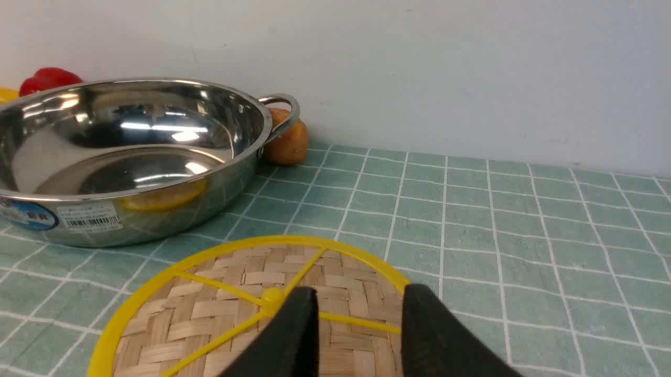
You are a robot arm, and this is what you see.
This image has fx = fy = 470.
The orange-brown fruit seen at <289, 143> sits 53 centimetres from the camera.
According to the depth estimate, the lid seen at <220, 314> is 31 centimetres from the camera.
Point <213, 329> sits 30 centimetres from the camera.
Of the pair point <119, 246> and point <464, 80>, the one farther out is point <464, 80>.
